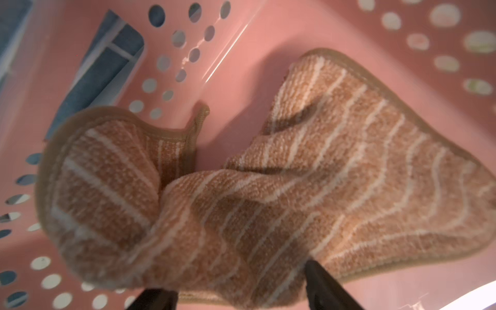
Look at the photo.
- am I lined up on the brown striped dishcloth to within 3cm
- No
